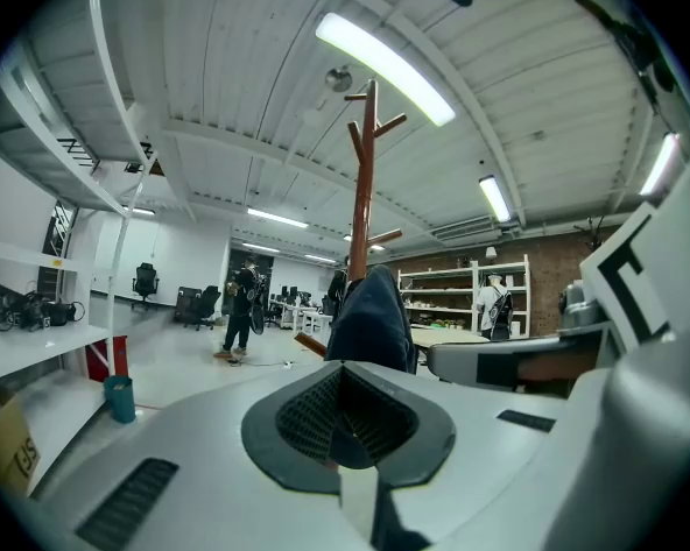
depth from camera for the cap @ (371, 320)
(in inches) Around 6.3 inches.
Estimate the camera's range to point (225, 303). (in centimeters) Around 429.0 centimeters.
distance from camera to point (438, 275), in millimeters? Around 3646 millimeters.
